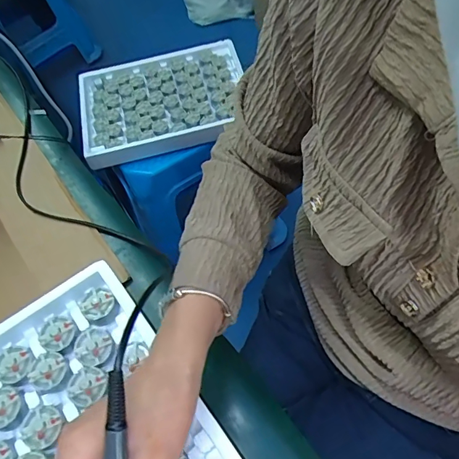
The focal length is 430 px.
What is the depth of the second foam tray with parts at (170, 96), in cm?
90.7
